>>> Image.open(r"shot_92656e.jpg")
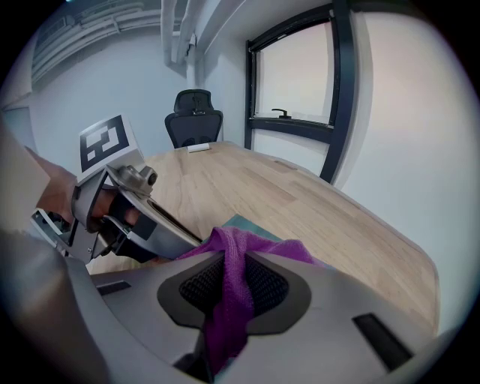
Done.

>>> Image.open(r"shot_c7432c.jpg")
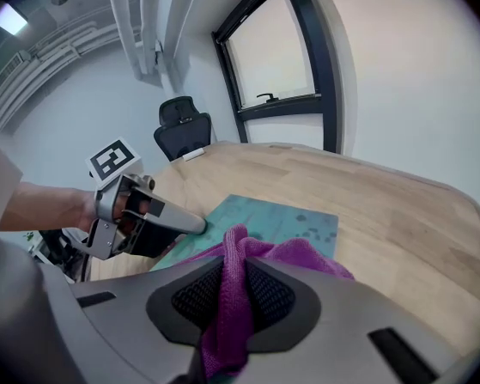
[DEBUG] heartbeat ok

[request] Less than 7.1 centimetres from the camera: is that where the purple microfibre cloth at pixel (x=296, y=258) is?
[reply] no
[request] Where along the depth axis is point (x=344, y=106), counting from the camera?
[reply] About 47.5 centimetres.
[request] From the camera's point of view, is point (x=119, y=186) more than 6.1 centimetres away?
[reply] yes
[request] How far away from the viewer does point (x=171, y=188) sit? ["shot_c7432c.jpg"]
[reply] It's about 43.0 centimetres away.
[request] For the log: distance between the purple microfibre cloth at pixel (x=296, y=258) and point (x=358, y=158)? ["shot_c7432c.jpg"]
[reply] Close to 76.1 centimetres.
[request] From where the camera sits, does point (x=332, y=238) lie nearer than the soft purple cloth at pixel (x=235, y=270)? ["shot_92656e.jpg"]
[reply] no
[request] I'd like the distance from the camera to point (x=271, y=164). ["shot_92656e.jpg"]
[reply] 44.1 centimetres, roughly.
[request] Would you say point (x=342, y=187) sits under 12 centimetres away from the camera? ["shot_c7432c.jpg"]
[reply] no
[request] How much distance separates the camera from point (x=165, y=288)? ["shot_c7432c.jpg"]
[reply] I'd estimate 5.0 centimetres.
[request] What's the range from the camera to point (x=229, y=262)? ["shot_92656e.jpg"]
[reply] Somewhere near 9.5 centimetres.
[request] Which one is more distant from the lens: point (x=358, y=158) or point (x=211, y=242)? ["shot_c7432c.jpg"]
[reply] Point (x=358, y=158) lies farther out.
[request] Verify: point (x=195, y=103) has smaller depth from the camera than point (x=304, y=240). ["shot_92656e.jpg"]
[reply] no
